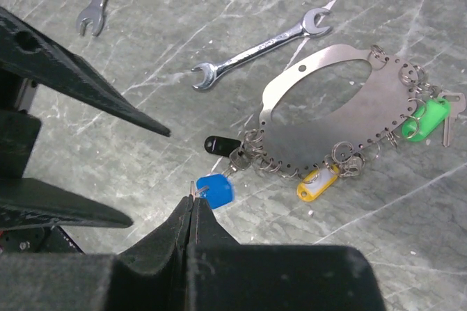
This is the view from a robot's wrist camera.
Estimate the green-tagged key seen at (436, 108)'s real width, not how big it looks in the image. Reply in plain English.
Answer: About 0.9 inches, judging by the image.
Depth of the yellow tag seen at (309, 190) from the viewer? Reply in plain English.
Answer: Roughly 12.5 inches.
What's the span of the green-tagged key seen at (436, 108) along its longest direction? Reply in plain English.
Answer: 2.0 inches or so.
